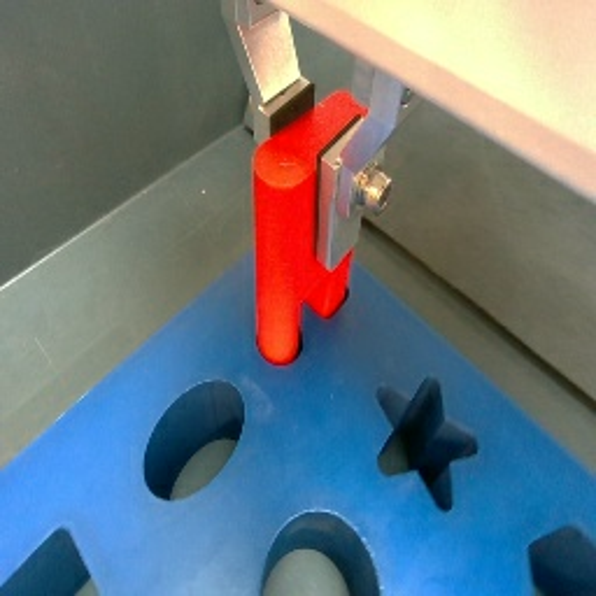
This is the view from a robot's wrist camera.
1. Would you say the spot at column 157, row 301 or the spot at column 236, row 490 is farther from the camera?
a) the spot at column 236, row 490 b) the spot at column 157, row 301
b
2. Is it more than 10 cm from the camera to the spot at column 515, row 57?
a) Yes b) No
b
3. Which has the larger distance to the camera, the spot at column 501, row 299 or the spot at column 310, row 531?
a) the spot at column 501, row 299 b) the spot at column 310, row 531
a
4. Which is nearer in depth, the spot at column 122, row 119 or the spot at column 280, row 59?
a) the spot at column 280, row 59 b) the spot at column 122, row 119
a
